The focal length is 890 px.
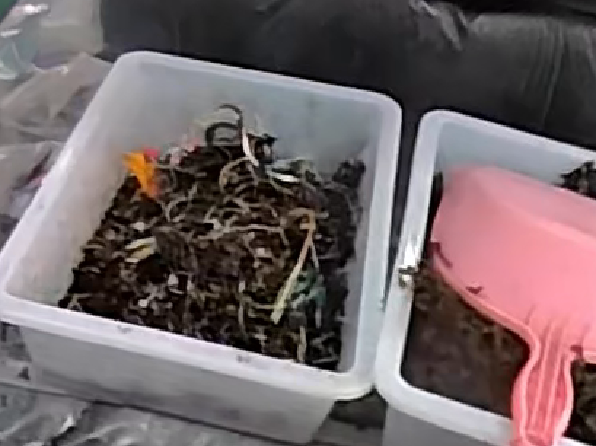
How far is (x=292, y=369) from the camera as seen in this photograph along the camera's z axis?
612mm

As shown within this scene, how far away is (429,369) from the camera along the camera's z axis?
2.061 feet

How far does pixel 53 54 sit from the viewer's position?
4.850ft

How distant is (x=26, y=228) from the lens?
65.9 centimetres

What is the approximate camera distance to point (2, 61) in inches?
60.86

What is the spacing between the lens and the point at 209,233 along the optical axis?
0.741m

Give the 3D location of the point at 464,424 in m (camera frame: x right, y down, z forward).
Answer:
(0.103, 0.127, 0.598)

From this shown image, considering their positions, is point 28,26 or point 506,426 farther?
point 28,26

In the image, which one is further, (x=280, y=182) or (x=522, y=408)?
(x=280, y=182)

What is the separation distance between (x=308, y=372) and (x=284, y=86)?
0.351 meters

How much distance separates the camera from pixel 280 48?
1024mm

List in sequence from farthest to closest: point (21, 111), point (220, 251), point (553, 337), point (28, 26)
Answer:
point (28, 26)
point (21, 111)
point (220, 251)
point (553, 337)

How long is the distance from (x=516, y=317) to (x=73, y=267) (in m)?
0.361

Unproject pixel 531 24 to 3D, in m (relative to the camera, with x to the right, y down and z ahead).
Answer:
(0.260, -0.224, 1.023)

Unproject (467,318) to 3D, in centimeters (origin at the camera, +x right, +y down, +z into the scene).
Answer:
(11.4, 6.4, 63.9)

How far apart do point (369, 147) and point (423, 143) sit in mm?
55

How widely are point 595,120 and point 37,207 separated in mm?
702

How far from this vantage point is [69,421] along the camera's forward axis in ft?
2.300

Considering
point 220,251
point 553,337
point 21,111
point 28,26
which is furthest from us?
point 28,26

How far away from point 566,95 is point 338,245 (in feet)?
1.537

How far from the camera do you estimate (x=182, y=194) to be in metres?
0.789

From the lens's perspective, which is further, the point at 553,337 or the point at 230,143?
the point at 230,143

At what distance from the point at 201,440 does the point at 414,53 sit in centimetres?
50.5
